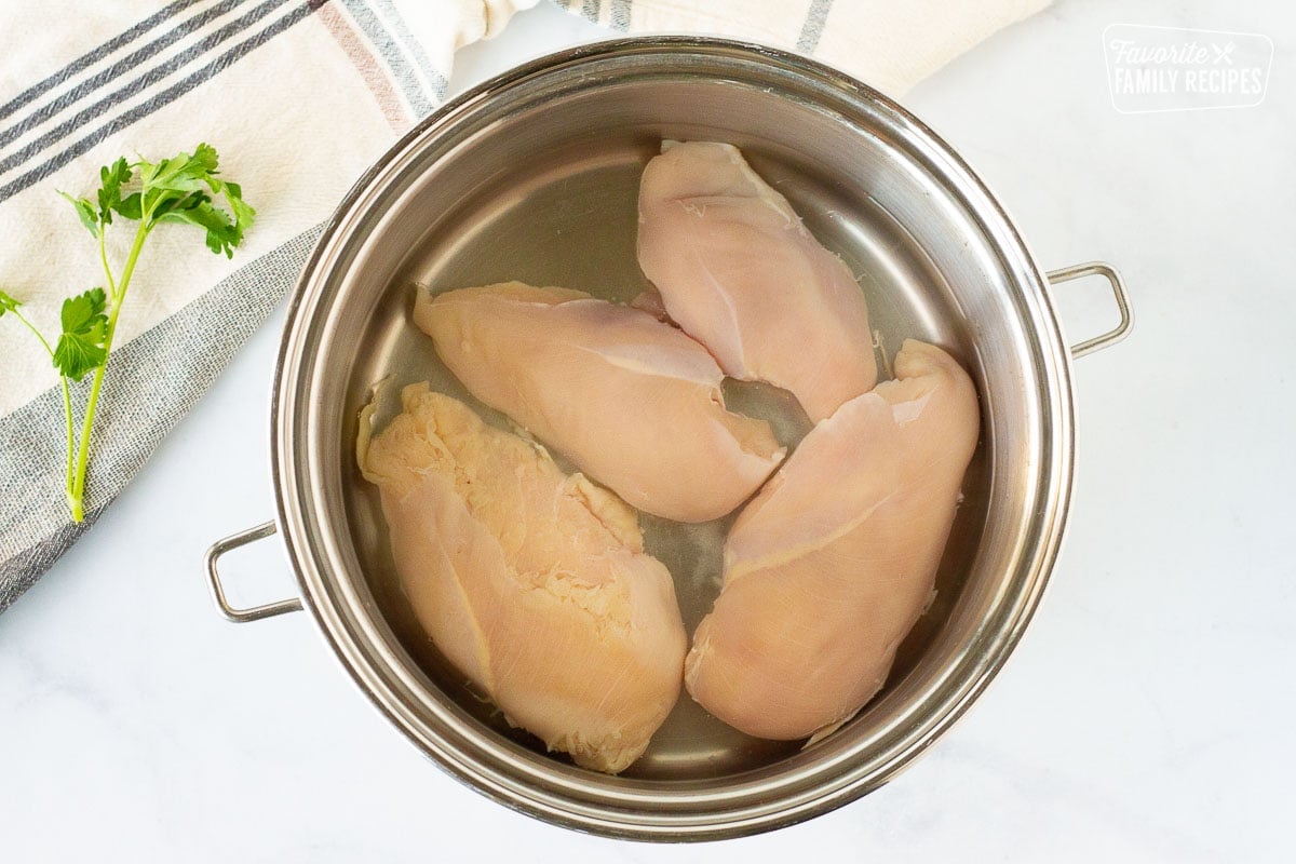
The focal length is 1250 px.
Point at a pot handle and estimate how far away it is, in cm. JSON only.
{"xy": [220, 591], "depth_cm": 44.7}
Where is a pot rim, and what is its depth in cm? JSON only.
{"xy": [556, 774], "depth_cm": 45.7}
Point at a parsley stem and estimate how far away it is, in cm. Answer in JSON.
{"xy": [98, 374], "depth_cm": 48.7}
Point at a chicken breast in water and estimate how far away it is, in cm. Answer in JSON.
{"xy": [836, 557], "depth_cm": 49.3}
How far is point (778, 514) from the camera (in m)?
0.497
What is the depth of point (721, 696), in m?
0.495
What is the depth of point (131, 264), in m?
0.485
